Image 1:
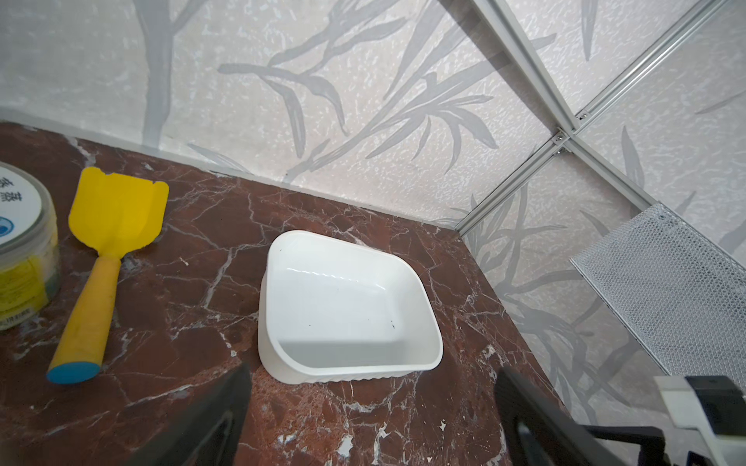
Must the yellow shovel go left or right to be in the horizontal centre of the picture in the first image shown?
right

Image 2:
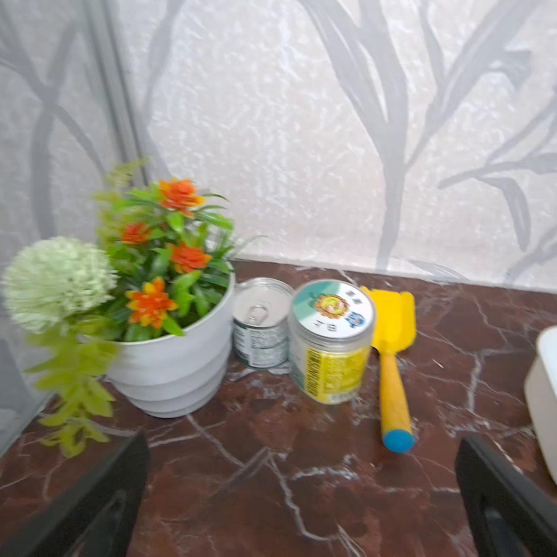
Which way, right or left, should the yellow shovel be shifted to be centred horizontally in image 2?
left

